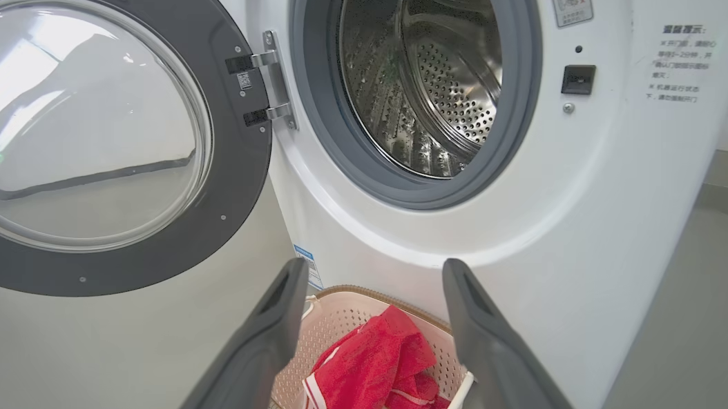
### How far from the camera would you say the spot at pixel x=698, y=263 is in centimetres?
Approx. 63.7 cm

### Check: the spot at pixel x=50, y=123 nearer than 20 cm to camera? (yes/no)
No

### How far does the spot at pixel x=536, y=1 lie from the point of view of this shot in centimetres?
Approx. 24.9 cm

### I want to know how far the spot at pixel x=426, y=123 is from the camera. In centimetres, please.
Approx. 71.6 cm

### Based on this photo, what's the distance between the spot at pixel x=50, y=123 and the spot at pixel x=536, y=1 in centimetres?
Approx. 47.6 cm

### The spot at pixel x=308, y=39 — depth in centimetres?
Approx. 43.1 cm

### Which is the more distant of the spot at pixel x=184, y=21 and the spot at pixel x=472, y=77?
The spot at pixel x=472, y=77

